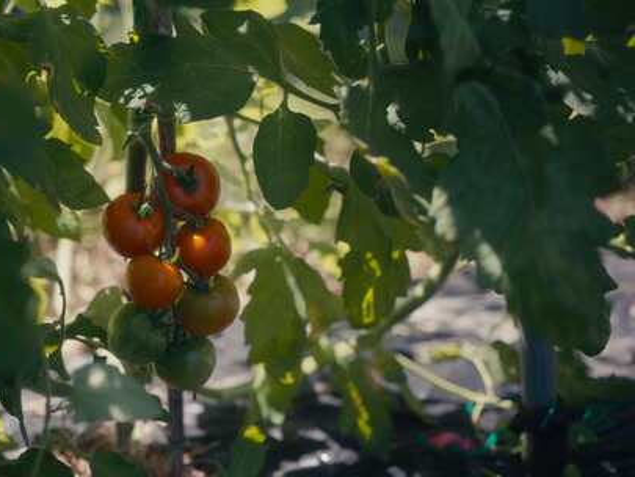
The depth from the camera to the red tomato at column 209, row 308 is 133 centimetres.
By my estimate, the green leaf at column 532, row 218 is 103 centimetres from the camera.
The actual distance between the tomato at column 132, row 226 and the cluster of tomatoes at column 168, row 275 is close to 5 centimetres.
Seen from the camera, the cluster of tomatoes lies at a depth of 130 centimetres.
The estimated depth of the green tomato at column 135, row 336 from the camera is 133 centimetres.
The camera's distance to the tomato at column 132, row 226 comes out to 131 centimetres.
